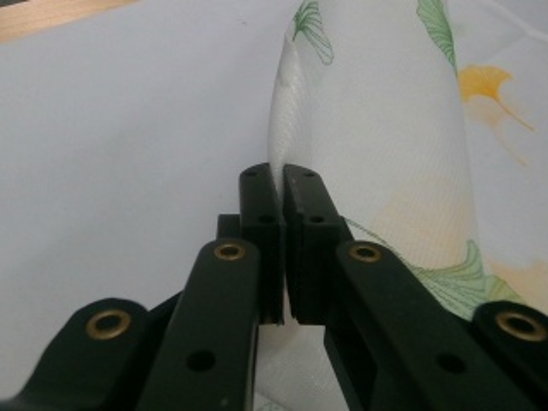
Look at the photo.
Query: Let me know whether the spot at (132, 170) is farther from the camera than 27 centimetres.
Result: nope
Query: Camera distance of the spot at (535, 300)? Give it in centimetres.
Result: ~18.3 centimetres
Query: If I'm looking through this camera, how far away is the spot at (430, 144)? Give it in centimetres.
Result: ~22.5 centimetres
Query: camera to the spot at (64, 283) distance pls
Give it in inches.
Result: ~5.7 inches
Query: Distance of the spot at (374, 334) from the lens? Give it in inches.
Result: ~2.4 inches
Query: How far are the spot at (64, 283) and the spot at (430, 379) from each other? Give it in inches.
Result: ~5.6 inches
